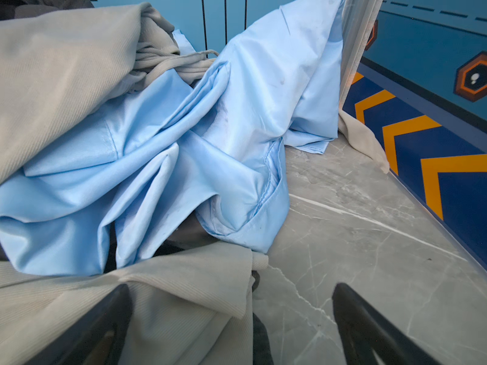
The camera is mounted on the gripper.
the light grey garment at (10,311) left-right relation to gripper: Left.
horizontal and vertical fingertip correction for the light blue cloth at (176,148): 3.9 cm to the left, then 3.6 cm up.
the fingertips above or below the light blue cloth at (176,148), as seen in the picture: Below.
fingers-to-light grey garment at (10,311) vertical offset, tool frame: 1.3 cm down.
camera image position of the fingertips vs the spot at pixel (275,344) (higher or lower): Higher.
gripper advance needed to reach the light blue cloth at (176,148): 8.2 cm.
